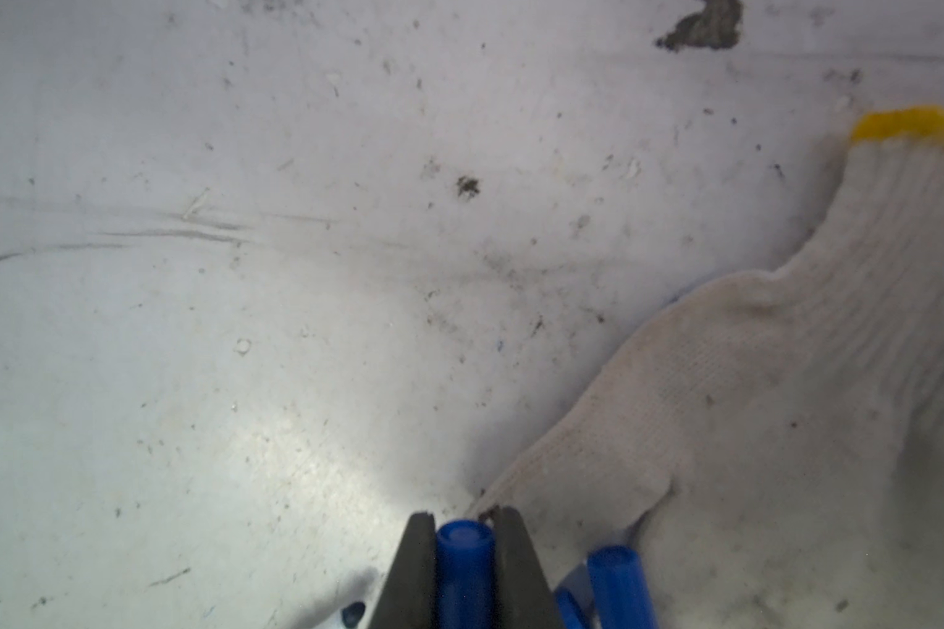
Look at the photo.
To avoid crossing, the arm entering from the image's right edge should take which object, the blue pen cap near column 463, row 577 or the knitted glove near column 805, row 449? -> the knitted glove
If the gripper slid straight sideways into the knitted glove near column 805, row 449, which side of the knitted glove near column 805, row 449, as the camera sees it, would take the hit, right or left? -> left
